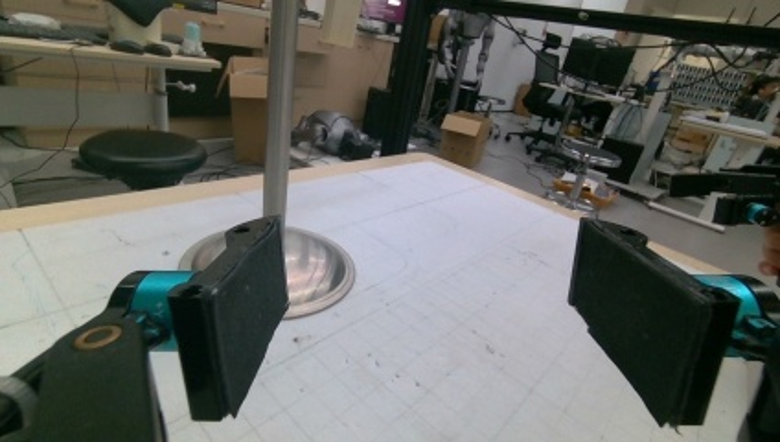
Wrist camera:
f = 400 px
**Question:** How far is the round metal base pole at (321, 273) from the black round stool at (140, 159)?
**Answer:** 37.6 inches

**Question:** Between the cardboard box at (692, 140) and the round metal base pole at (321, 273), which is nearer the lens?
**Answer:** the round metal base pole

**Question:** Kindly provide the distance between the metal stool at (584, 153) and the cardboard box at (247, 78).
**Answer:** 71.9 inches

